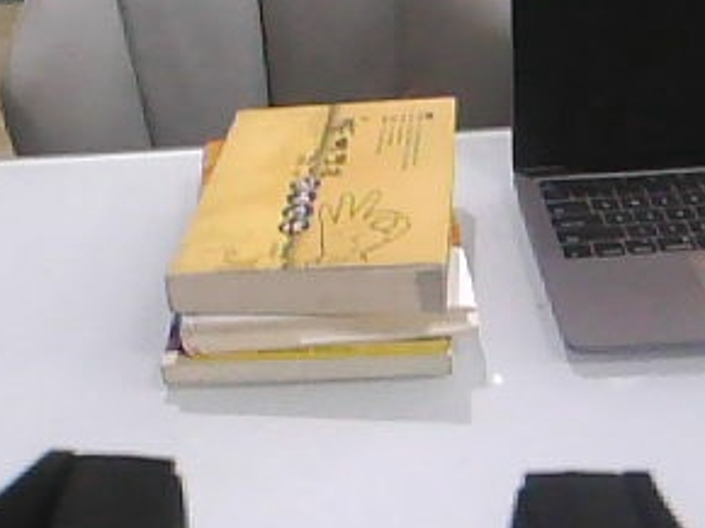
**closer one? the surface at (59, 526) / the surface at (703, 344)
[a] the surface at (59, 526)
[b] the surface at (703, 344)**
[a] the surface at (59, 526)

**Is the surface at (684, 463) in front of the surface at (409, 130), as seen from the camera?
[a] Yes
[b] No**
[a] Yes

**Check whether the distance from the camera to the surface at (83, 59) is below 50 centimeters.
[a] Yes
[b] No**
[b] No

**Say the depth of the surface at (424, 52).
[a] 109.8 centimeters
[b] 63.4 centimeters
[c] 190.3 centimeters**
[a] 109.8 centimeters

